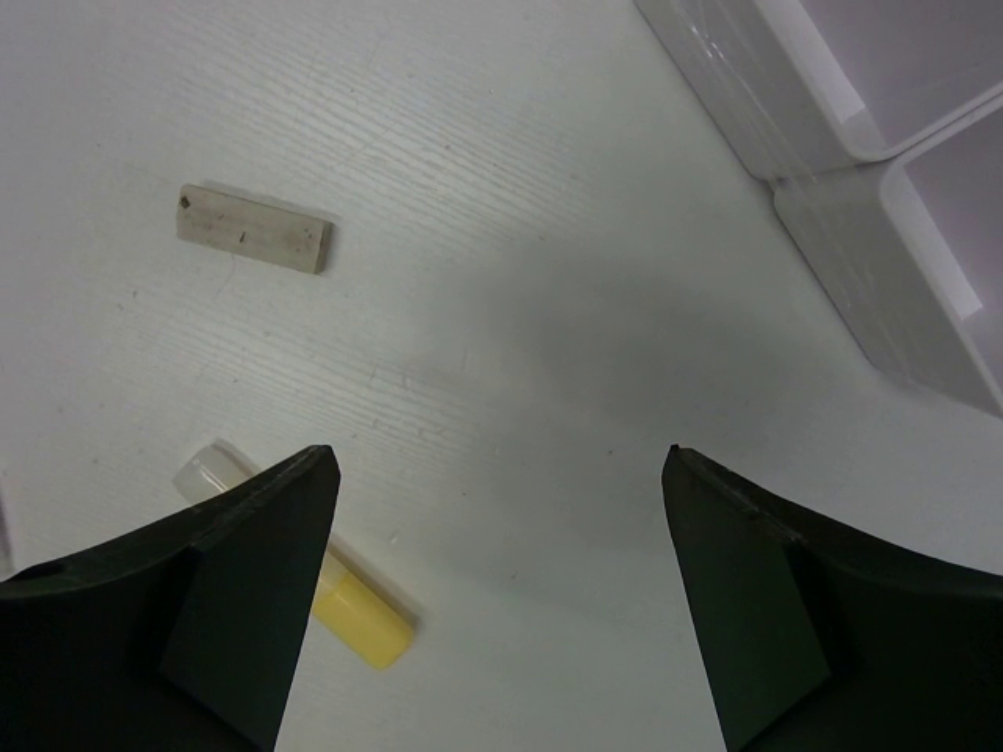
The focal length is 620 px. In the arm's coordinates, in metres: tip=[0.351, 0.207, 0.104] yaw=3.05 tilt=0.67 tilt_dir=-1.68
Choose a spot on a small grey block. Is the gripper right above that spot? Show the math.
Small grey block: at (217, 220)
Going straight down, the gripper lands at: (497, 378)
Error right in the picture ≈ -0.101 m
Error up in the picture ≈ 0.062 m
Picture right, in the arm's axes = (cos(yaw), sin(yaw)) = (cos(3.05), sin(3.05)) = (-0.996, 0.091)
Picture up, in the arm's axes = (-sin(yaw), cos(yaw)) = (-0.091, -0.996)
Move = error right × picture right + error up × picture up = -0.101 × (-0.996, 0.091) + 0.062 × (-0.091, -0.996) = (0.095, -0.071) m
New position = tip + move = (0.351, 0.207) + (0.095, -0.071) = (0.446, 0.136) m
Length of the move = √(0.095² + (-0.071)²) = 0.119 m
Lined up (within 0.02 m)? 0.119 ≥ 0.02, so no
